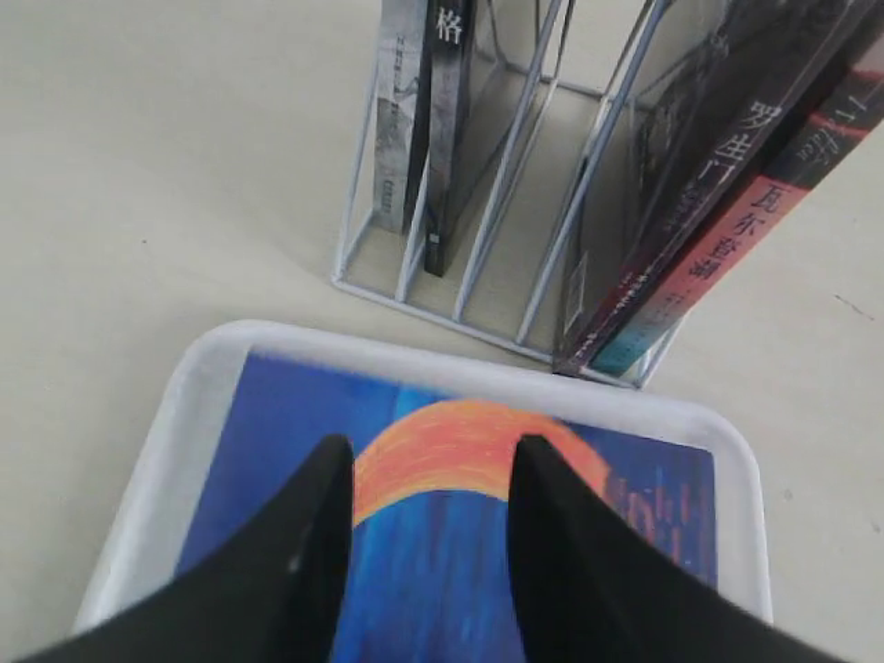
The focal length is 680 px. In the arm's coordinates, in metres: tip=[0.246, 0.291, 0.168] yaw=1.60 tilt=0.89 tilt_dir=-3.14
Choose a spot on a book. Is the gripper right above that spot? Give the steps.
Book: at (404, 58)
Spot straight below the gripper: (412, 605)
Offset right in the image ≈ -0.011 m
Offset up in the image ≈ 0.185 m
Image right, in the arm's axes = (cos(yaw), sin(yaw)) = (cos(1.60), sin(1.60)) = (-0.029, 1.000)
Image up, in the arm's axes = (-sin(yaw), cos(yaw)) = (-1.000, -0.029)
Move = offset right × image right + offset up × image up = -0.011 × (-0.029, 1.000) + 0.185 × (-1.000, -0.029) = (-0.185, -0.016) m
New position = tip + move = (0.246, 0.291) + (-0.185, -0.016) = (0.061, 0.275) m
Length of the move = √((-0.185)² + (-0.016)²) = 0.186 m
Lined up (within 0.02 m)? 0.186 ≥ 0.02, so no
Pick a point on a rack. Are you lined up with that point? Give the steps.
Rack: at (495, 296)
Spot straight below the gripper: (412, 605)
Offset right in the image ≈ 0.039 m
Offset up in the image ≈ 0.150 m
Image right, in the arm's axes = (cos(yaw), sin(yaw)) = (cos(1.60), sin(1.60)) = (-0.029, 1.000)
Image up, in the arm's axes = (-sin(yaw), cos(yaw)) = (-1.000, -0.029)
Move = offset right × image right + offset up × image up = 0.039 × (-0.029, 1.000) + 0.150 × (-1.000, -0.029) = (-0.151, 0.035) m
New position = tip + move = (0.246, 0.291) + (-0.151, 0.035) = (0.095, 0.326) m
Length of the move = √((-0.151)² + 0.035²) = 0.155 m
Lined up (within 0.02 m)? 0.155 ≥ 0.02, so no
